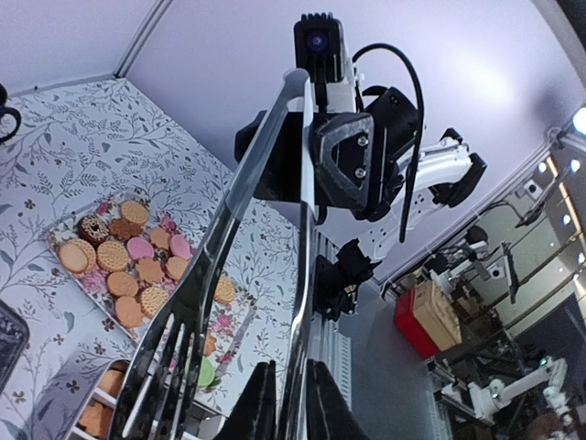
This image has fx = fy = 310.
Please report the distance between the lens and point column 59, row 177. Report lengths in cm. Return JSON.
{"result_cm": 38.9}

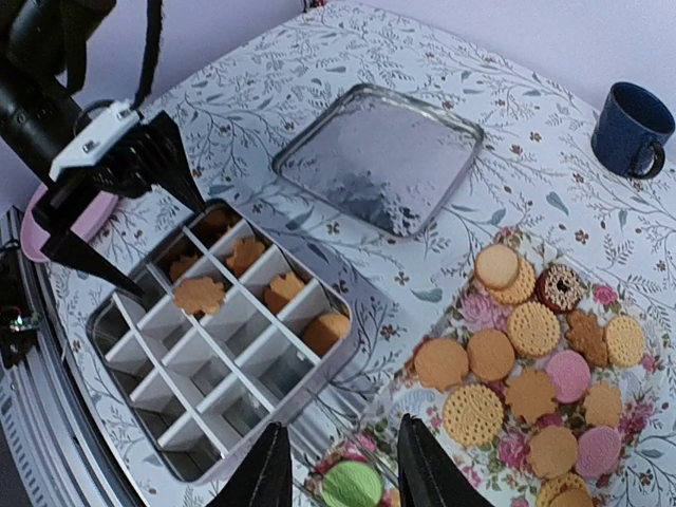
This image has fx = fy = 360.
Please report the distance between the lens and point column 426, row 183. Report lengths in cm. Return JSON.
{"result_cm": 35.4}

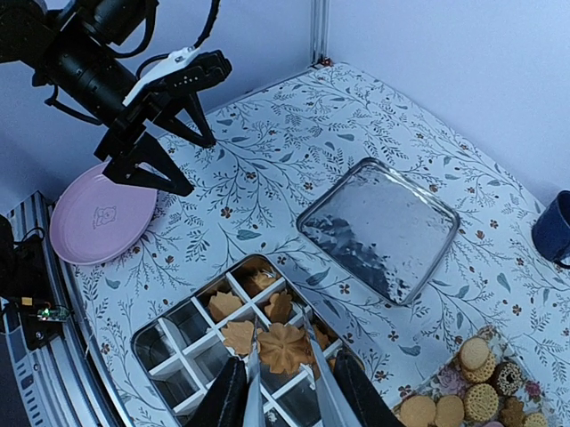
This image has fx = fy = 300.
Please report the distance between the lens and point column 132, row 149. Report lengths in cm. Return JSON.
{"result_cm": 23.4}

